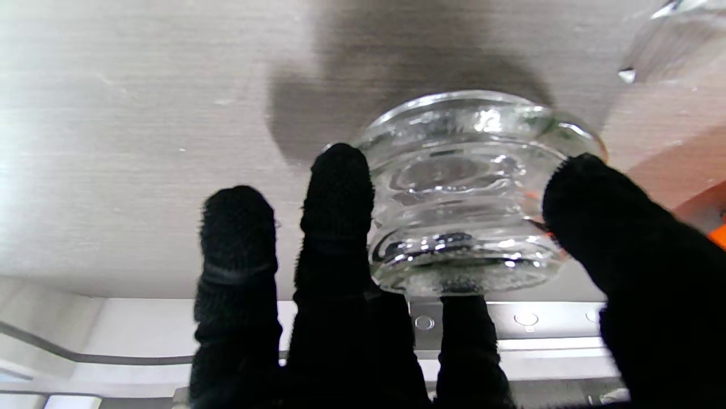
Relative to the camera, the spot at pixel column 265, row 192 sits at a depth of 6.0 inches.
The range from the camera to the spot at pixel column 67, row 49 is 3.2 inches.
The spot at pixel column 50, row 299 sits 15.2 inches from the camera.
